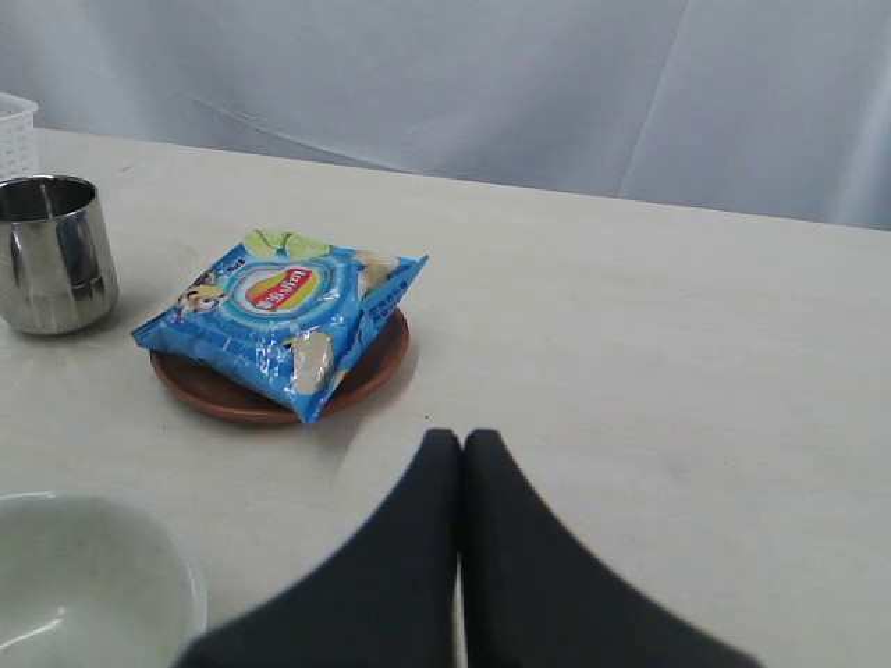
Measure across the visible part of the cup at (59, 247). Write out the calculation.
True size ≈ 10.4 cm
Edges: (59, 176), (59, 334)
Size in the image = 334 - 176 = 158 px
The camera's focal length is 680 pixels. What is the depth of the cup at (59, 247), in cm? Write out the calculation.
Distance = focal length * true size / size in the image = 680 * 10.4 / 158 = 44.8 cm
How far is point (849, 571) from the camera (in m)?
0.336
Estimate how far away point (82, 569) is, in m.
0.275
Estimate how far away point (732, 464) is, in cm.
39.0
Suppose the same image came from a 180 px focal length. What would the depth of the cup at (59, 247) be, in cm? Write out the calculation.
Distance = focal length * true size / size in the image = 180 * 10.4 / 158 = 11.8 cm
